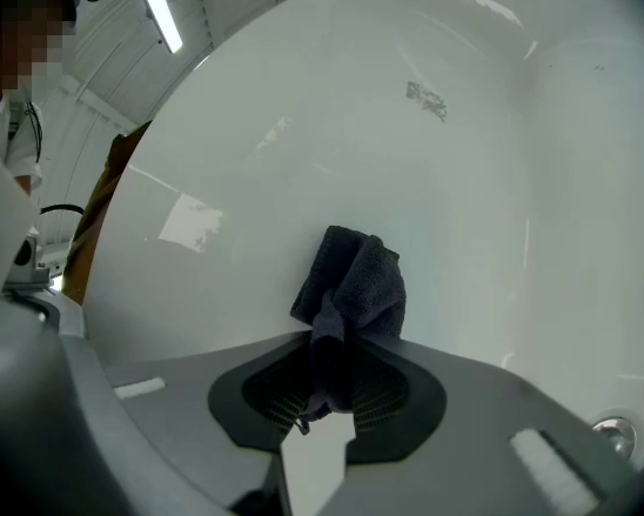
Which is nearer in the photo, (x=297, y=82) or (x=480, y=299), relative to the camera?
(x=297, y=82)

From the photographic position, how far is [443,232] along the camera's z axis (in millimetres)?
160

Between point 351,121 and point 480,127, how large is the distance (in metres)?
0.194

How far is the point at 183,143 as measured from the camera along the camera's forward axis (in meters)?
0.125

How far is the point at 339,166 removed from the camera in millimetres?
149

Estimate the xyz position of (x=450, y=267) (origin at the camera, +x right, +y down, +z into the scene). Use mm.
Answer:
(136, 12, 162)

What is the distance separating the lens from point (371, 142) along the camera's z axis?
0.490 feet

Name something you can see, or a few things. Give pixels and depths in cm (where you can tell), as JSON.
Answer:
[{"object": "metal fitting", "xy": [612, 433]}, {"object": "cloth", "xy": [353, 288], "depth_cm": 10.8}, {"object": "tub", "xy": [429, 159], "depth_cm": 15.5}]

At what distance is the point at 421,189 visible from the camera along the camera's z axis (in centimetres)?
15.7

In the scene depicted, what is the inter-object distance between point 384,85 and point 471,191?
0.161 m

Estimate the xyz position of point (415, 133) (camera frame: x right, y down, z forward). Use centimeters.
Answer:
(10.0, -13.4, 15.1)

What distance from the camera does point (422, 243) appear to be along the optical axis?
159 mm

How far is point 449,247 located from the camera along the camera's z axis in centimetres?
16.1

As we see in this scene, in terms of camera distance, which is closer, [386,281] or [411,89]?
[386,281]

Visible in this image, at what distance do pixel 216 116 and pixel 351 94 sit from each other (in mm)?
136

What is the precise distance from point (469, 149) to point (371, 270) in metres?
0.212

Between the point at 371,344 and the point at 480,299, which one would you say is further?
the point at 480,299

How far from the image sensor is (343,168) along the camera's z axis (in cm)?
15.0
